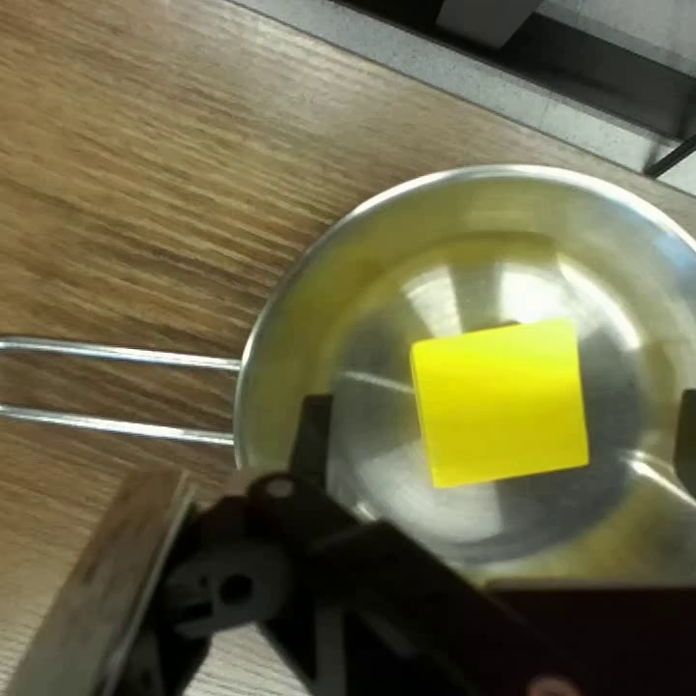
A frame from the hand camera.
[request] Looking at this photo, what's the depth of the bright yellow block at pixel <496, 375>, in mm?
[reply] 179 mm.
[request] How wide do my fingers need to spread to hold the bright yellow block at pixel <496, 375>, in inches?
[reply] 1.6 in.
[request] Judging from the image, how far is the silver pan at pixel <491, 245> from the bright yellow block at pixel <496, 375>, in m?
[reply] 0.035 m.
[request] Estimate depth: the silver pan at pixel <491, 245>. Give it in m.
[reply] 0.187 m.
